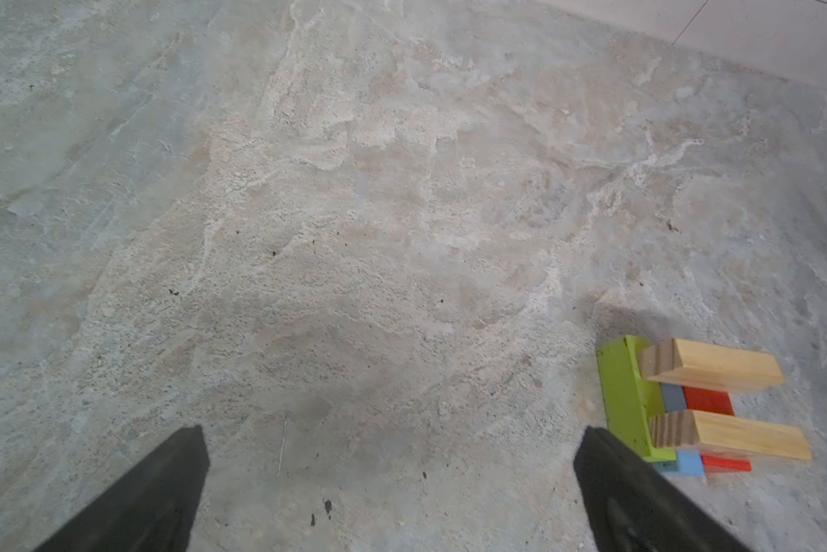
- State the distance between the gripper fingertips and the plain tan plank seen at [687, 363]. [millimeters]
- 185 mm
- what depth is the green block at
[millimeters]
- 222 mm
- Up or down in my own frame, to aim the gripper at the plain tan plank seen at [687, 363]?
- down
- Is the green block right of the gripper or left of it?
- right
